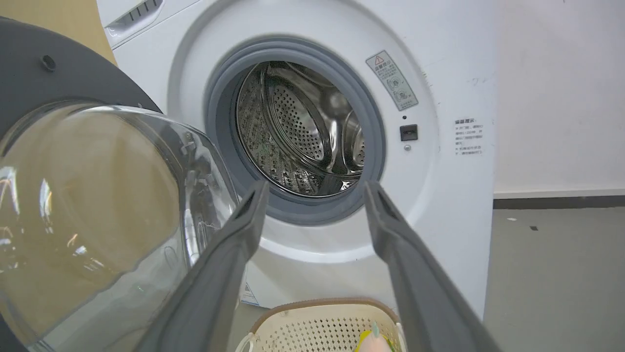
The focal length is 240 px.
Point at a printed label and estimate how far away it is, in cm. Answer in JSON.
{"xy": [381, 62], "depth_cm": 30.3}
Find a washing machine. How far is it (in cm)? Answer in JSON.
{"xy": [345, 120], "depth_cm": 72.0}
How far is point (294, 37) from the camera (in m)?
0.331
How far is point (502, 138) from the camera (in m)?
0.707
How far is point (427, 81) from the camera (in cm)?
27.9
